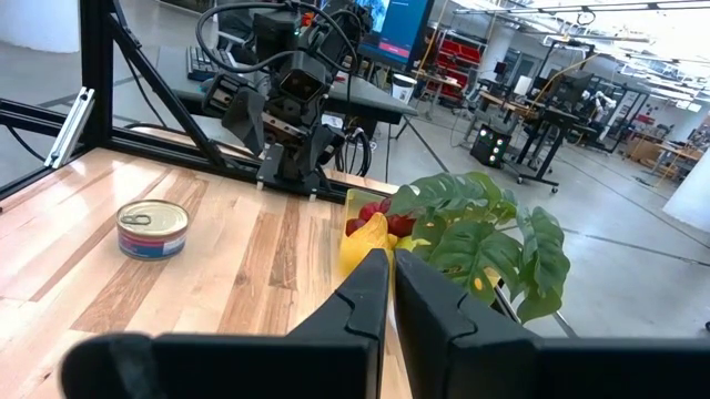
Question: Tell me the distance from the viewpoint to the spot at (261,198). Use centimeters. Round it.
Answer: Approx. 68cm

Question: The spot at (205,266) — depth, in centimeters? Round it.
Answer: Approx. 48cm

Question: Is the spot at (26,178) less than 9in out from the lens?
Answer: Nope

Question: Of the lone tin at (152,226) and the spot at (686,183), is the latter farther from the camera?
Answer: Yep

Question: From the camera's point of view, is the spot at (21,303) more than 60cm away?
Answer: Nope

